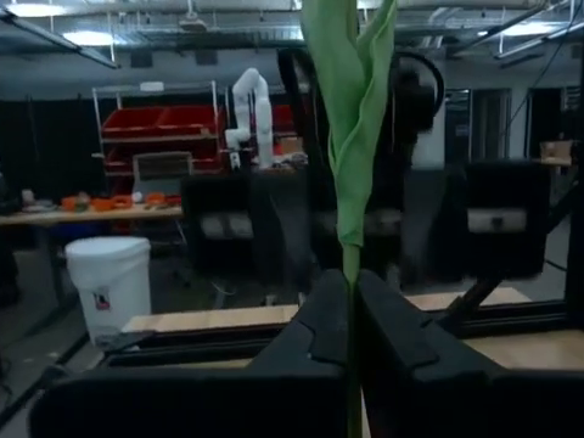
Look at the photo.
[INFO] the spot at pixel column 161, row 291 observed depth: 300.1 centimetres
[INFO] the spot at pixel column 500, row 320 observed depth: 60.3 centimetres
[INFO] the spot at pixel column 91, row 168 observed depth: 356.6 centimetres
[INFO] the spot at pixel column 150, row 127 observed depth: 347.8 centimetres
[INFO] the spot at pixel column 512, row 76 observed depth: 443.2 centimetres
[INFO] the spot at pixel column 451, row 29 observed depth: 453.7 centimetres
